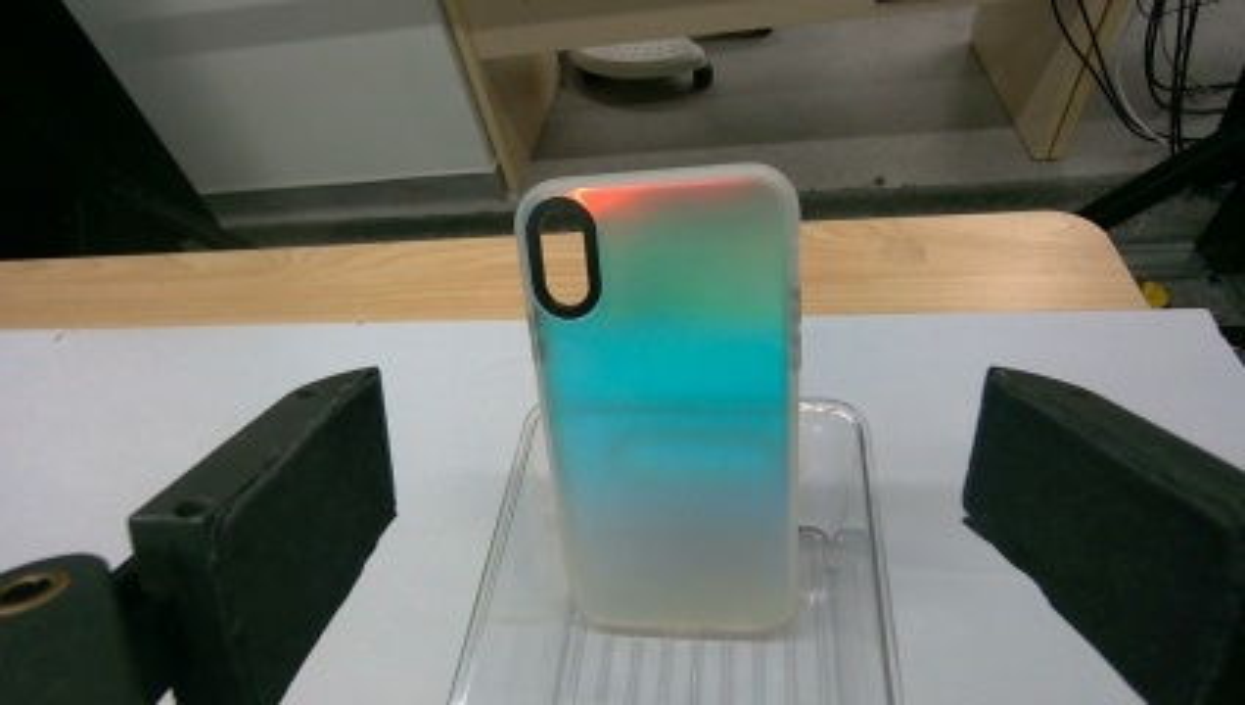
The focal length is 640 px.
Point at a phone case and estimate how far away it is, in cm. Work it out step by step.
Location: (668, 356)
Edges: (541, 398), (797, 398)
Size in pixels = 797 − 541 = 256 px
True size ≈ 7.2 cm
Depth = focal length × true size ÷ size in pixels = 640 × 7.2 ÷ 256 = 18.0 cm
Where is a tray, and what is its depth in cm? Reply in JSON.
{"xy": [538, 659], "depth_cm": 21.8}
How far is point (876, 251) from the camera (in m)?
0.35
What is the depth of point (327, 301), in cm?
40.6
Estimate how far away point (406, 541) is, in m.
0.26
